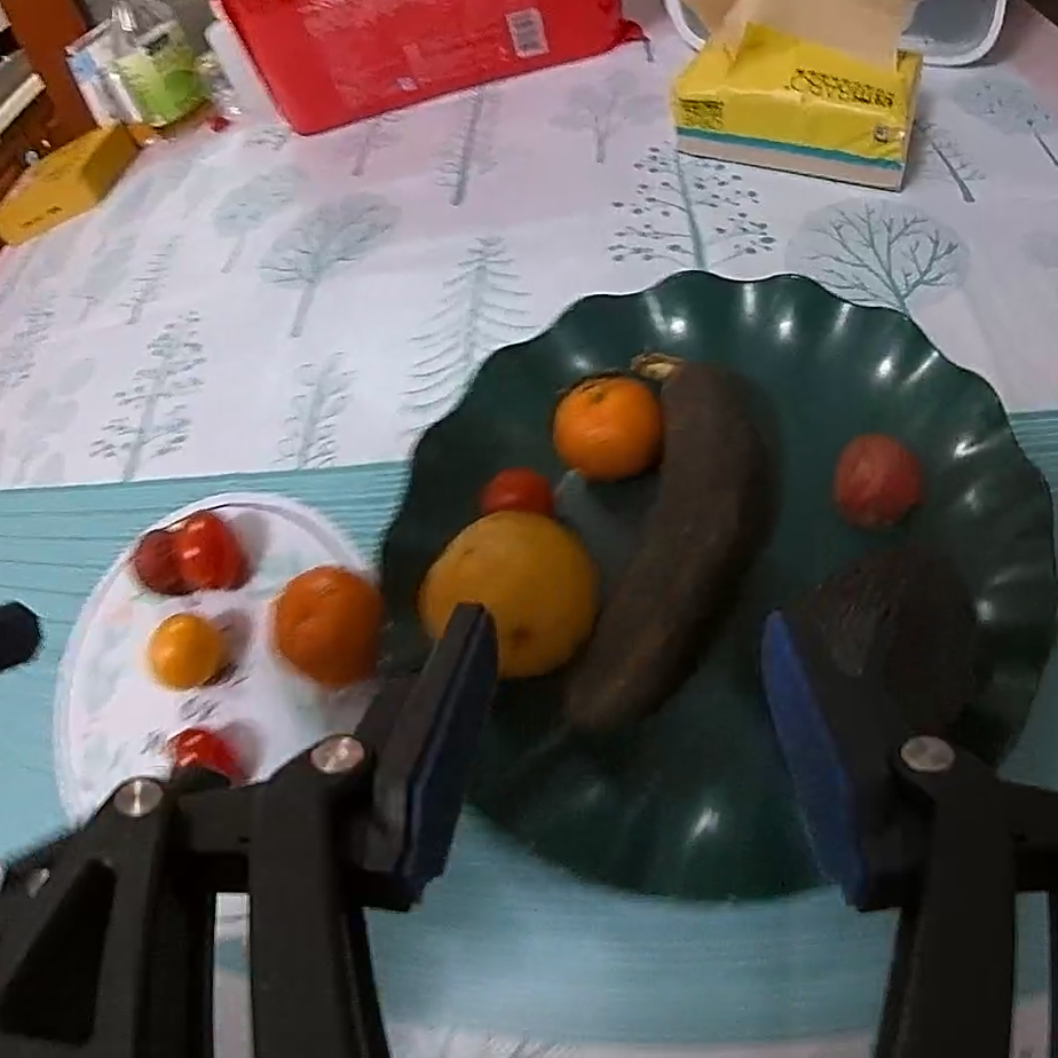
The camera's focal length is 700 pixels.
The green plate at column 1005, row 452 is fixed in place; which horizontal direction should the little red tomato at column 519, row 495 be shifted to reach it?
right
Horizontal position check: is the little red tomato at column 519, row 495 right or left of the long curved banana in the image?
left
Against the green plate at column 1005, row 452, is the large round yellow fruit at column 513, row 590 positioned right or left in this shot?
left
Using the small reddish fruit at column 876, row 481 as the anchor, say whether the large round yellow fruit at column 513, row 590 is right or left of it in the image.
left
Moving the green plate at column 1005, row 452 toward the small orange at column 610, row 429: is that a move to the left or to the right in this view?
left
